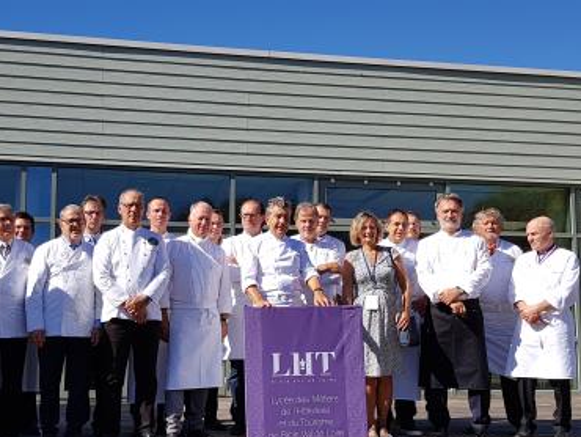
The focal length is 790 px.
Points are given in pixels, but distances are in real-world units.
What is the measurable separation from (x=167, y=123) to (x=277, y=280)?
5.04 m

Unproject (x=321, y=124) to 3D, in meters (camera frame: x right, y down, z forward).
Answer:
(0.41, -1.27, 10.88)

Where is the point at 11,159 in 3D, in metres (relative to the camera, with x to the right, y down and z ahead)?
(-3.49, -0.74, 9.71)

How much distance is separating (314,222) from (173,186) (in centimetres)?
462

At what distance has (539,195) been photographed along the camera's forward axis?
465 inches

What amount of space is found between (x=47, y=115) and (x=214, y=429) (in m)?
5.21

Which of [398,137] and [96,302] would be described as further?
[398,137]

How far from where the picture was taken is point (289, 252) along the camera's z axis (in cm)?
585

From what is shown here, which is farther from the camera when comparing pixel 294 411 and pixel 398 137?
pixel 398 137

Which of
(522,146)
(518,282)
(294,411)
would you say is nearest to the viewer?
(294,411)

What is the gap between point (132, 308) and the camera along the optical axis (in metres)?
5.30

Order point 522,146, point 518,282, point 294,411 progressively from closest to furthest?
point 294,411 < point 518,282 < point 522,146

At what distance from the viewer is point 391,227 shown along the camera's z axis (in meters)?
6.64

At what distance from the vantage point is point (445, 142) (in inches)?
448

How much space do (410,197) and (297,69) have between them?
2.36 m

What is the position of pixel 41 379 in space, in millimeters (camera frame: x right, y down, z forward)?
(-1767, 1143, 5476)

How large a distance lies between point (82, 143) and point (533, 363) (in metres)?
6.31

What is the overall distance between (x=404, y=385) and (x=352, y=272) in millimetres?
1096

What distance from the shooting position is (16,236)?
19.6ft

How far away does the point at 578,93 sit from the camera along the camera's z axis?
12.0 m

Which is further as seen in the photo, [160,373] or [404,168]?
[404,168]

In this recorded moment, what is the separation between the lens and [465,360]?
6.08 meters

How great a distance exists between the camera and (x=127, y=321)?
5370 mm
